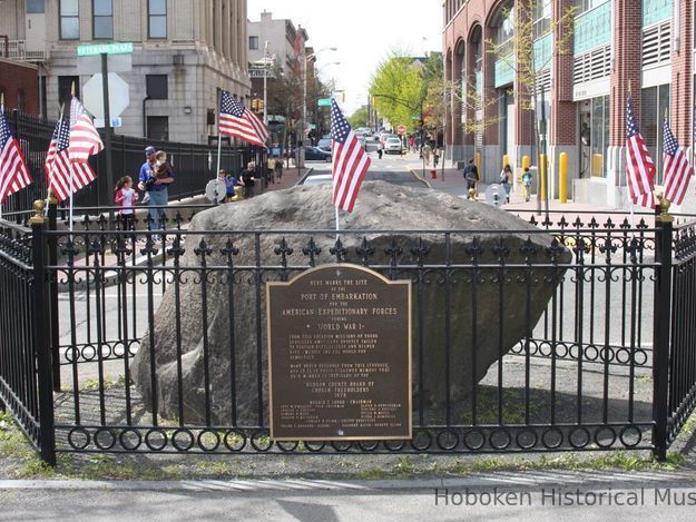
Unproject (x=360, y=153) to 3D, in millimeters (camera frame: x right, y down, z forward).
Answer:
(79, -694, 6665)

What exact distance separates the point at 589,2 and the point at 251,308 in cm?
3075

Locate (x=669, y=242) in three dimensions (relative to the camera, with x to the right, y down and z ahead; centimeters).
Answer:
(186, -11, 596)

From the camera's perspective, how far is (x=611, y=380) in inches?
322

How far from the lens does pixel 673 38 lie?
85.9 feet

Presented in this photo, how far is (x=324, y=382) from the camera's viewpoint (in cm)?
583

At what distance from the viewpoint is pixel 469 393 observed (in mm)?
6924

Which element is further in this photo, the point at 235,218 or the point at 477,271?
the point at 235,218

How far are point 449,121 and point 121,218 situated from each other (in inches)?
2619

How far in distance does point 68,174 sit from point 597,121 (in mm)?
22503

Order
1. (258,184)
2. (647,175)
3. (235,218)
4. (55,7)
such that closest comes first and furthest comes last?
(235,218)
(647,175)
(258,184)
(55,7)

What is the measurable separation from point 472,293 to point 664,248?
113cm

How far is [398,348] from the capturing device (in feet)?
19.0

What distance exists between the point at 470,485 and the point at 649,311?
7.59 m

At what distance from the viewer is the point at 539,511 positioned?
17.5ft

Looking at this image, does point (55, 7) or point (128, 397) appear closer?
point (128, 397)

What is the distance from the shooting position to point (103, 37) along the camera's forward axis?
5531 cm

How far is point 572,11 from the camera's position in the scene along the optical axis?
3553cm

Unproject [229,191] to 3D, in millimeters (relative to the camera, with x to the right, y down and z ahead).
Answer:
(-3605, -2109, 31744)

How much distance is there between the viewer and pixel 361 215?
22.0 feet

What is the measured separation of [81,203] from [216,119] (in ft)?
118

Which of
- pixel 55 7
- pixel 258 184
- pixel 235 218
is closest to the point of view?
pixel 235 218

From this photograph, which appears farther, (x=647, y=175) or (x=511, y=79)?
(x=511, y=79)
